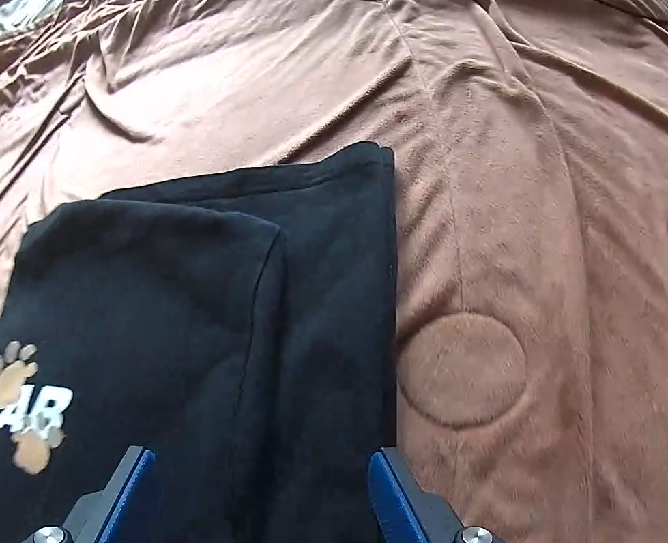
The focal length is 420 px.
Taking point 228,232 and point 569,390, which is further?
point 228,232

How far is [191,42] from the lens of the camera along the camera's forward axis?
43.5 cm

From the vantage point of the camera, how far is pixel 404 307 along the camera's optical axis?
0.20m

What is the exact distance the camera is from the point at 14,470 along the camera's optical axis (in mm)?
179

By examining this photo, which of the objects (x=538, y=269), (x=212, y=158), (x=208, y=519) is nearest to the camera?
(x=208, y=519)

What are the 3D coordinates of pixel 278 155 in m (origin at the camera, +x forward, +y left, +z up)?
(0.308, 0.038, 0.085)

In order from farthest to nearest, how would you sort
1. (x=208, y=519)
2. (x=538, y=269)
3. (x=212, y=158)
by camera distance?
(x=212, y=158) → (x=538, y=269) → (x=208, y=519)

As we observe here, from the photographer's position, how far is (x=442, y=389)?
177 mm

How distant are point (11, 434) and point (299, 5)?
48.9 cm

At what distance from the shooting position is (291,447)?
0.578ft

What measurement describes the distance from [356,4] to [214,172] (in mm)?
264

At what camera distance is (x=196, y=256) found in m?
0.24

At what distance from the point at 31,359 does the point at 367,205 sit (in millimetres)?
224

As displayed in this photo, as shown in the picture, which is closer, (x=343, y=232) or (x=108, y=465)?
(x=108, y=465)

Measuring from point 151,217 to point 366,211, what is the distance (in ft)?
0.42

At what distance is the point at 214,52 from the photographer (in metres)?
0.42

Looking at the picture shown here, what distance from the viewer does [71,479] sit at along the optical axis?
17.4 centimetres

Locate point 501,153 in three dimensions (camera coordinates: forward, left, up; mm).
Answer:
(256, -107, 77)

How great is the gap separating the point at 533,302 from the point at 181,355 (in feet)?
0.57

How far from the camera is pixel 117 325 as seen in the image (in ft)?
0.72

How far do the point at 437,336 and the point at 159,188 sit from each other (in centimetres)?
21.6

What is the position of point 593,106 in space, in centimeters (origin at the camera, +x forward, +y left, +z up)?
(27.2, -20.2, 13.4)
